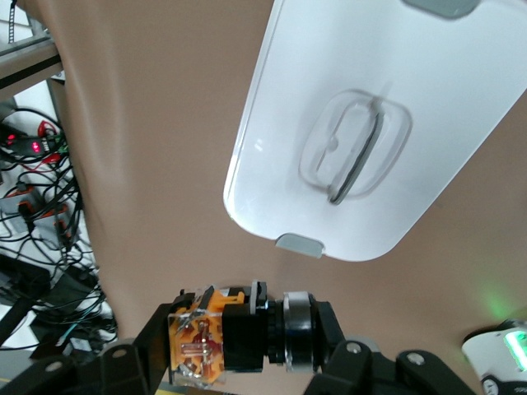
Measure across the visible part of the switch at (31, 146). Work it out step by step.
True size ≈ 6.8 cm
Opposite edges: (8, 146), (46, 146)
Apparent size = 46 - 8 = 38 px
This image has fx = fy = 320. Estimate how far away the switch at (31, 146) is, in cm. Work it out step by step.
Depth = focal length · true size / apparent size = 320 · 6.8 / 38 = 57.3 cm
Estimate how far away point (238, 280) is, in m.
0.75
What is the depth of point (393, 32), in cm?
26.4
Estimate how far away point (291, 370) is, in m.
0.14
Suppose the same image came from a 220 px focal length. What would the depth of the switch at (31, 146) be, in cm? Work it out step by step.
Depth = focal length · true size / apparent size = 220 · 6.8 / 38 = 39.4 cm
